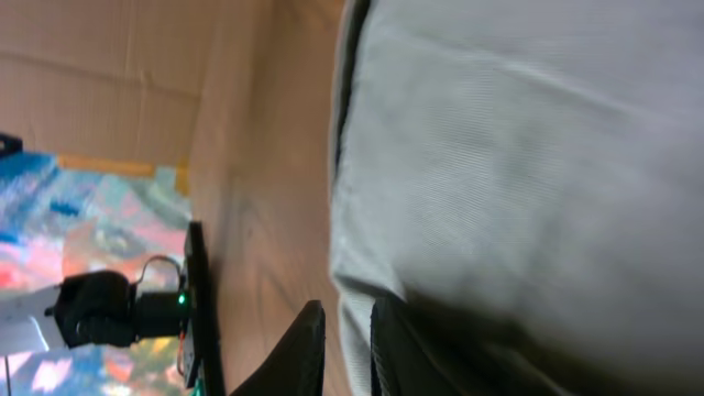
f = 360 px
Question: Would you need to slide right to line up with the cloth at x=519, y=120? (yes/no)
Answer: Yes.

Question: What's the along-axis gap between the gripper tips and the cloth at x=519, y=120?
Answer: Around 1.8 inches.

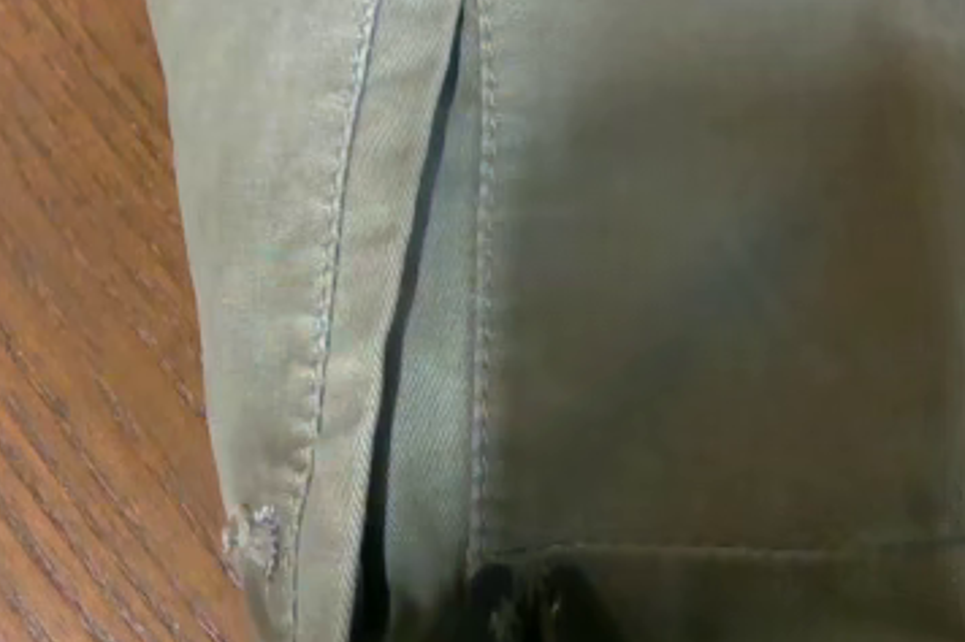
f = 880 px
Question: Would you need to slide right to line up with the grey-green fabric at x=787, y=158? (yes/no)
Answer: Yes.

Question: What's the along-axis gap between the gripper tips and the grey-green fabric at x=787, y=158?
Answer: Around 2.7 inches.

